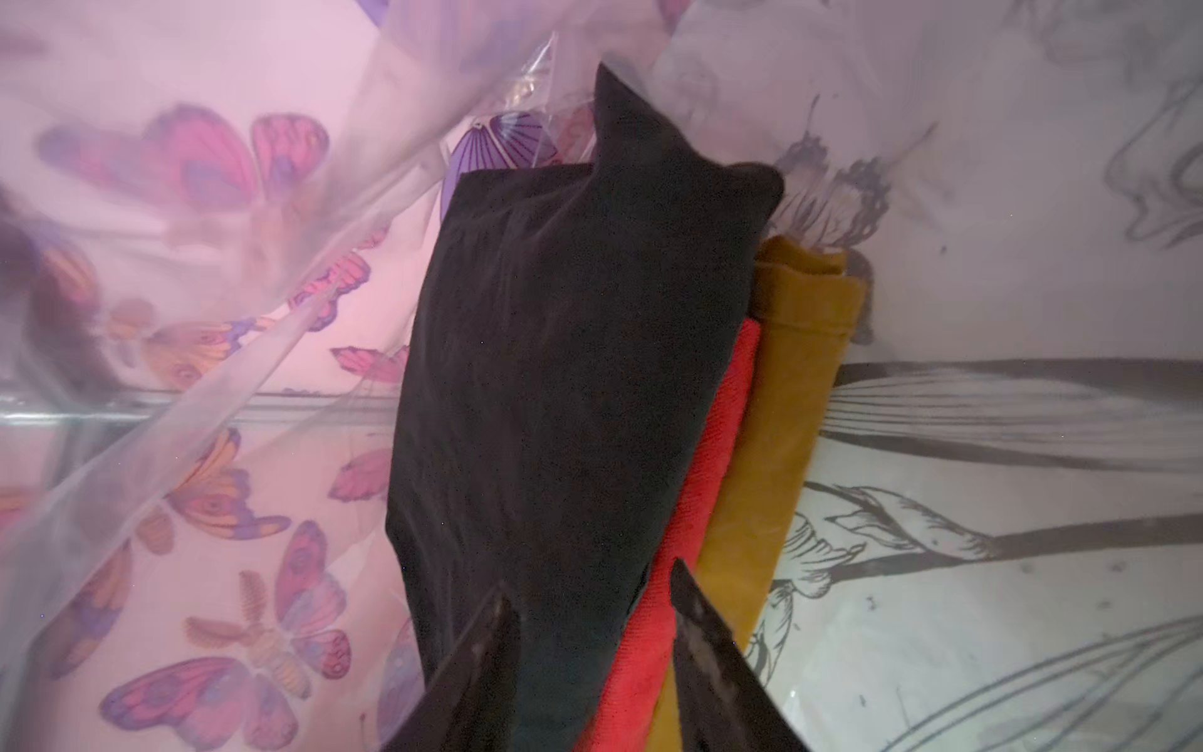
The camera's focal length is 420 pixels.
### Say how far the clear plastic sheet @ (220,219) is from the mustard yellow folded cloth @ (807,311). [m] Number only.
0.432

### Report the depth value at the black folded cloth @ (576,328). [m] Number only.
0.136

